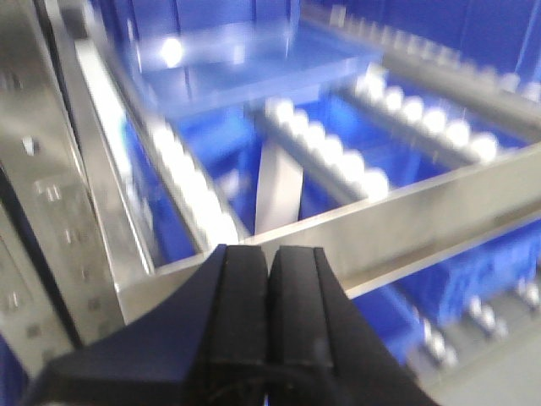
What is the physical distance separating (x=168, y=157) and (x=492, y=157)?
0.319 metres

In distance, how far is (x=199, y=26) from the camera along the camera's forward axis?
2.177ft

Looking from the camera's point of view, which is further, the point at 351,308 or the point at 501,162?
the point at 501,162

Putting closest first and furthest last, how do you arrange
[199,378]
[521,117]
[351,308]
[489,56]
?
[199,378] < [351,308] < [521,117] < [489,56]

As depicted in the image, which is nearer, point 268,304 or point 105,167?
point 268,304

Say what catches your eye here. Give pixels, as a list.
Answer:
- tray (254, 73)

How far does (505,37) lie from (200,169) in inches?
18.34

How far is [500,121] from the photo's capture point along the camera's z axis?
46.3 cm

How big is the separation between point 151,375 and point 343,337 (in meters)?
0.037

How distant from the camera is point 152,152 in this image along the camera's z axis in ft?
1.421

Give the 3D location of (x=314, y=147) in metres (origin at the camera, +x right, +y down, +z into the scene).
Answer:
(0.056, -0.038, 0.434)

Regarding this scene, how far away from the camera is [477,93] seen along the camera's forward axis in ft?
1.611

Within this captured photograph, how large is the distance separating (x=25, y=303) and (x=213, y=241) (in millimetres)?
212

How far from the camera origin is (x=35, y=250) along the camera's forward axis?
14.38 inches

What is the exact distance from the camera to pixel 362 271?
1.135 ft

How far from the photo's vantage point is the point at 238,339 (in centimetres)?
7.9

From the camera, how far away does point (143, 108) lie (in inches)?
19.31

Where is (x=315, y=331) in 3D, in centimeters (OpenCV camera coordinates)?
(1.0, 2.8, 7.9)
